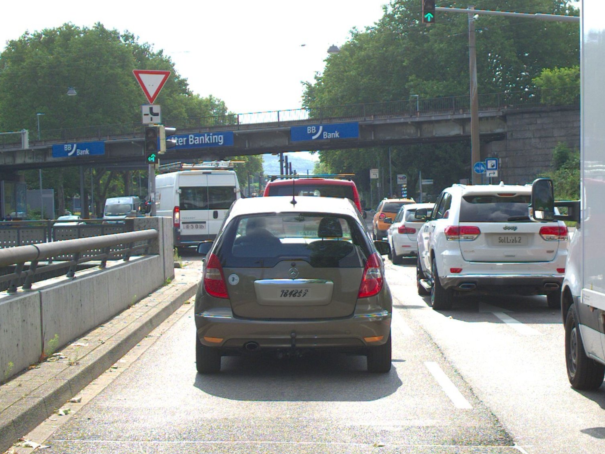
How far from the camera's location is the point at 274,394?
444 inches

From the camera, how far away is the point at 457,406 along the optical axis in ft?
34.4

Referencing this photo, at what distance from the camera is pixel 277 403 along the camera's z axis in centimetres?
1048

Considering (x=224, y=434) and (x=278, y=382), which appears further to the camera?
(x=278, y=382)

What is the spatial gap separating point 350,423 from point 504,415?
1197 millimetres

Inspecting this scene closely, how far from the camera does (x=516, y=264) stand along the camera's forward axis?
18838 mm

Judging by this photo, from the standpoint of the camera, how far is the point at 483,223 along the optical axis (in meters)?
18.9

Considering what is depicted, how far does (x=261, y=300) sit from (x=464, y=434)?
337cm

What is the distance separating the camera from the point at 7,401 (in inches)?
383

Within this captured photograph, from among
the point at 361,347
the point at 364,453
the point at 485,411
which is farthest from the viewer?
the point at 361,347

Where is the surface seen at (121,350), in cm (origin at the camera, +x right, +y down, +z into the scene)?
(-174, 118, 1333)

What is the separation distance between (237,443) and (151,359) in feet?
16.1

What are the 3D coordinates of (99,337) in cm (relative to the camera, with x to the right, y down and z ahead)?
(-208, 113, 1420)

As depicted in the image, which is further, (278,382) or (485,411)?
(278,382)

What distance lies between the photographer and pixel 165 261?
21216mm

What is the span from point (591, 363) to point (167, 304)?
27.6 feet

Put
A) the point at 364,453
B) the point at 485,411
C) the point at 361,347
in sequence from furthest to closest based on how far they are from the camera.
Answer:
the point at 361,347 > the point at 485,411 > the point at 364,453

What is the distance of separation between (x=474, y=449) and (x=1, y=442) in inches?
115

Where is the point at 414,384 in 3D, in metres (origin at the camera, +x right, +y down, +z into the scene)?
(0.95, 1.33, 11.79)

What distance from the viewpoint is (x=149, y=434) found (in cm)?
935

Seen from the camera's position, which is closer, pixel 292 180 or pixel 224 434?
pixel 224 434

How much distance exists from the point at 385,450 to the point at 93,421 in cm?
223

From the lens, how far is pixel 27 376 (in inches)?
437
